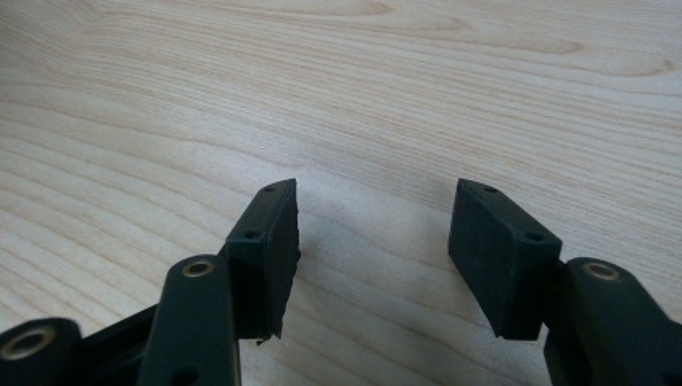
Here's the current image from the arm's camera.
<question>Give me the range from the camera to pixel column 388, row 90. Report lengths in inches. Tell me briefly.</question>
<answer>The range from the camera to pixel column 388, row 90 is 5.6 in.</answer>
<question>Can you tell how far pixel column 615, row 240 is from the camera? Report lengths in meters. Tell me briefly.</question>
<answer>In this image, the depth of pixel column 615, row 240 is roughly 0.108 m.</answer>
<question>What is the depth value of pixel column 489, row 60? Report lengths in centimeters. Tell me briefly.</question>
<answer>The depth of pixel column 489, row 60 is 14.6 cm.</answer>
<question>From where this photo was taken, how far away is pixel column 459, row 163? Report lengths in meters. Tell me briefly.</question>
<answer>Looking through the camera, pixel column 459, row 163 is about 0.124 m away.</answer>
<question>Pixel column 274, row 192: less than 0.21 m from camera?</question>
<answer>Yes</answer>
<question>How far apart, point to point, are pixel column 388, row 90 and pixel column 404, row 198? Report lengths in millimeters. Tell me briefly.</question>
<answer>The distance of pixel column 388, row 90 from pixel column 404, row 198 is about 49 mm.</answer>
